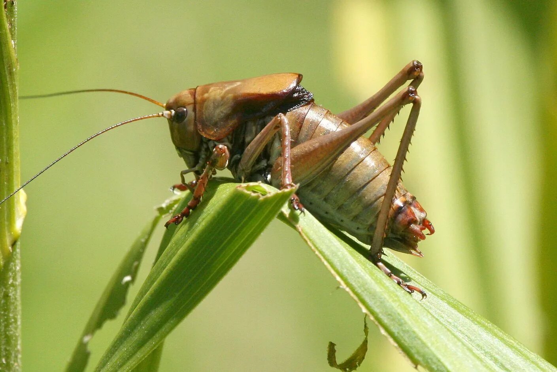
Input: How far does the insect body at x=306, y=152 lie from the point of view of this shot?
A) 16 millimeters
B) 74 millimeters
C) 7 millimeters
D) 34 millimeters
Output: B)
